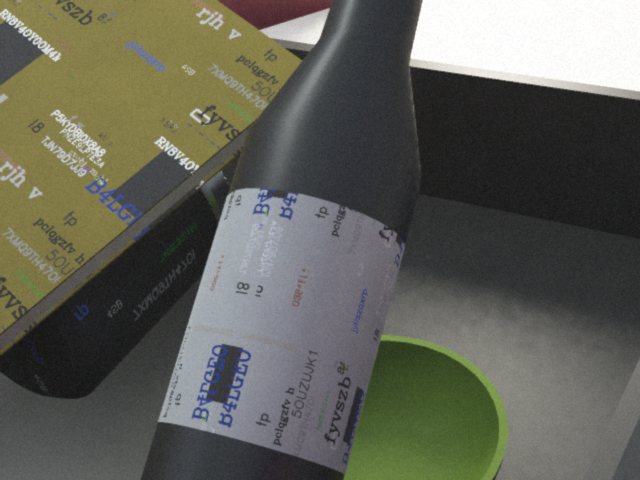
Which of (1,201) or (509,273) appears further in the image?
(509,273)

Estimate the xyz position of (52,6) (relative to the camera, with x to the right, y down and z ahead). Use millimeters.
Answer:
(-115, -101, 483)

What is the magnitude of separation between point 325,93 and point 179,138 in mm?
104

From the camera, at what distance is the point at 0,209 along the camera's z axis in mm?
428

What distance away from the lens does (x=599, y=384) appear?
43.8cm

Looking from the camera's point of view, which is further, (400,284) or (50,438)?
(400,284)

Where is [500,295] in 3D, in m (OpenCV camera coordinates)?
(0.079, 0.024, 0.488)

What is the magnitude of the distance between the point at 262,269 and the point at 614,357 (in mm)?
182

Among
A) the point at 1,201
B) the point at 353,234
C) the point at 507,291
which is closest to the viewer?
the point at 353,234

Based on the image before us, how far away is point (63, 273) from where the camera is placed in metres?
0.410

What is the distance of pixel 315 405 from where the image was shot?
0.325 m

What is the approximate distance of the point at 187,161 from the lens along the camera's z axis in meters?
0.431

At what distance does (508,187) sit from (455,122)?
4.0 centimetres

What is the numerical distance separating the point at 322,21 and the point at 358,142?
1.338 feet

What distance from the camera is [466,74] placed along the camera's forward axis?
501 millimetres

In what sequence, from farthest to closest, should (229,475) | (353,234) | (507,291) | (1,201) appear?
(507,291)
(1,201)
(353,234)
(229,475)

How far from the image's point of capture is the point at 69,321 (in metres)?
0.428

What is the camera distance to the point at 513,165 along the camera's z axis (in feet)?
1.698

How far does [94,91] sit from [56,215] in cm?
6.0

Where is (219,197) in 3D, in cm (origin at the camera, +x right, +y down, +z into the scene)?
(-4.5, -1.9, 49.7)

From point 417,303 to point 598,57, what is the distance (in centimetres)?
23.8

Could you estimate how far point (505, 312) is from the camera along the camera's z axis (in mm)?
479
